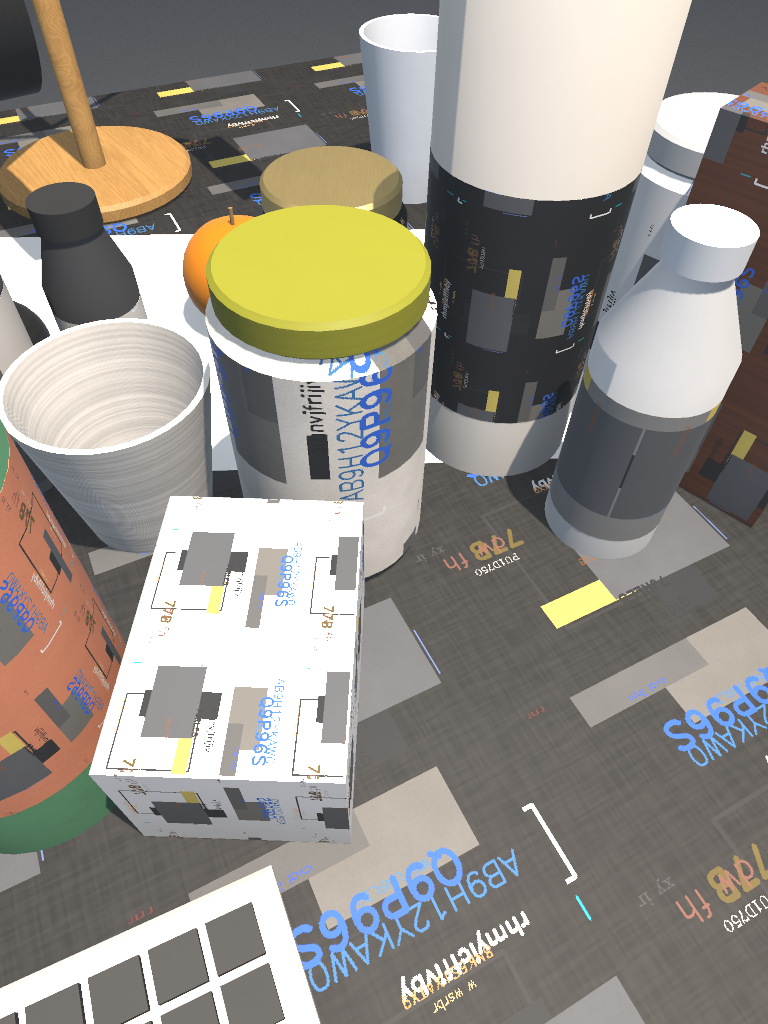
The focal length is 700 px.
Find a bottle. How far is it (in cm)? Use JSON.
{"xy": [652, 386], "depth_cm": 26.8}
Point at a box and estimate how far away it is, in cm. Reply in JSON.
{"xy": [242, 674], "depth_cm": 23.4}
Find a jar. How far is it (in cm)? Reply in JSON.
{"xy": [327, 363], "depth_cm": 23.7}
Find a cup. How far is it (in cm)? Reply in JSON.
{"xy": [401, 94], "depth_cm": 50.4}
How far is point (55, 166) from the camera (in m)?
0.578
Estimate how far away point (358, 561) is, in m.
0.264
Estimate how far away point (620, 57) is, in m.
0.230
